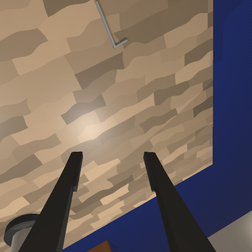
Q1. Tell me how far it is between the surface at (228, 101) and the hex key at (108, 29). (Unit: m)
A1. About 1.980 m, straight-line.

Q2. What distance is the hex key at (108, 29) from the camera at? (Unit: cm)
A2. It's about 23.4 cm away.

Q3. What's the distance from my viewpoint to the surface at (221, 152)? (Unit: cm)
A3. The camera is 228.6 cm from the surface at (221, 152).

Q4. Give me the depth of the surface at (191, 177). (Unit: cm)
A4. Roughly 228.8 cm.

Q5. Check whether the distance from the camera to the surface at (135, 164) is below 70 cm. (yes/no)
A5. yes

